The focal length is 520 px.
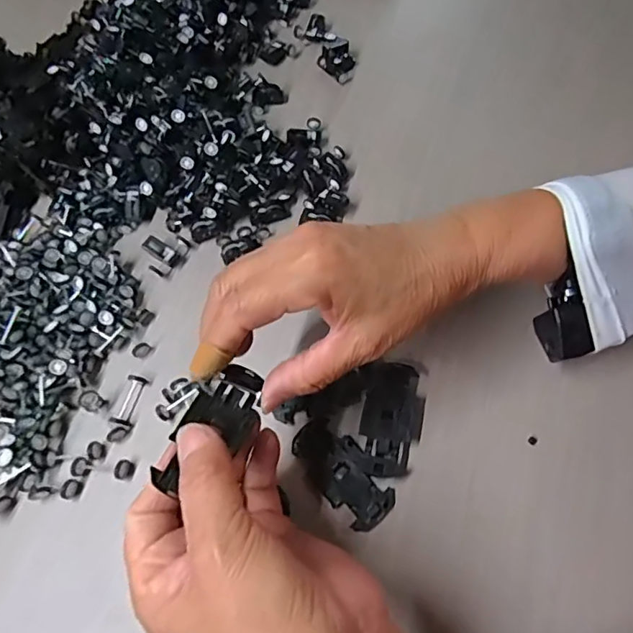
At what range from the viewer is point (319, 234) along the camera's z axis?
0.238 m

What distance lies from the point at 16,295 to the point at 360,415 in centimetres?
23.3

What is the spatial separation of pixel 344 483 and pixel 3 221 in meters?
0.323

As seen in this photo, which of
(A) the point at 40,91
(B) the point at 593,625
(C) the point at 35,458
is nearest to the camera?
(B) the point at 593,625

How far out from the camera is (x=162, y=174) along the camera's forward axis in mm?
395

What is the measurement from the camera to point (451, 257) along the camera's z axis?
0.814 feet

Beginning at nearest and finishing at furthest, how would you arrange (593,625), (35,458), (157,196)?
1. (593,625)
2. (35,458)
3. (157,196)

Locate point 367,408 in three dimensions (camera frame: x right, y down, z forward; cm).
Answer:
(3.3, 5.4, 31.2)

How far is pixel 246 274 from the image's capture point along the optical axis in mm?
250

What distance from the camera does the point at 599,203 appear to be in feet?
0.805

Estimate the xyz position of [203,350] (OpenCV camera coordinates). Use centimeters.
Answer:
(-4.9, 1.4, 25.4)

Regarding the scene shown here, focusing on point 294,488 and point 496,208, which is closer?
point 496,208

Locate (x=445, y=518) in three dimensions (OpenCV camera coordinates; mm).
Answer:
(74, 111, 290)

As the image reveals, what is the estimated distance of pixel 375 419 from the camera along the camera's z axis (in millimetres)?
307

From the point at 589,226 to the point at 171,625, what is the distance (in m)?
0.254

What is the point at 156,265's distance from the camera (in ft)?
1.270

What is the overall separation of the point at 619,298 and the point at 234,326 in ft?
0.661

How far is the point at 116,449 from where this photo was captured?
34.4 cm

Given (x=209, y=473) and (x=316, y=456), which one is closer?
(x=209, y=473)

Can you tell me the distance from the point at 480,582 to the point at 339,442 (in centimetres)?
10.5

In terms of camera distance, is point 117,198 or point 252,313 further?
point 117,198

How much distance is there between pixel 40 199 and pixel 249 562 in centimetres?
34.7

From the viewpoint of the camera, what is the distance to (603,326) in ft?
0.874
